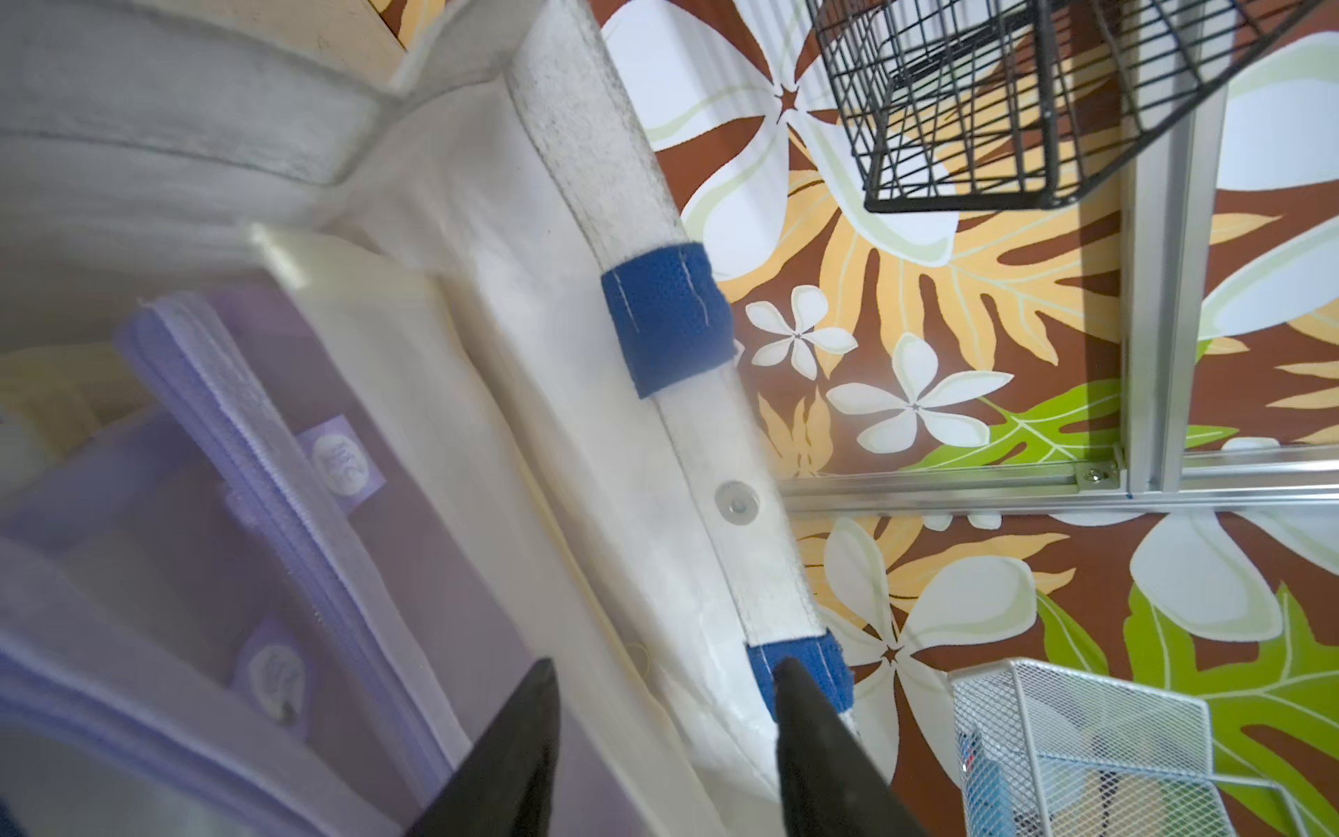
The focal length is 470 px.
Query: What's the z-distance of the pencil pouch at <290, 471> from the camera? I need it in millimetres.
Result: 91mm.
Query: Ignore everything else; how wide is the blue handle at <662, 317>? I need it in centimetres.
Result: 4cm.
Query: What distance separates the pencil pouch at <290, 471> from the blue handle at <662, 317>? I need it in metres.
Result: 0.10m.
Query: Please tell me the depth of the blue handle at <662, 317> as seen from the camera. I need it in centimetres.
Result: 14cm.
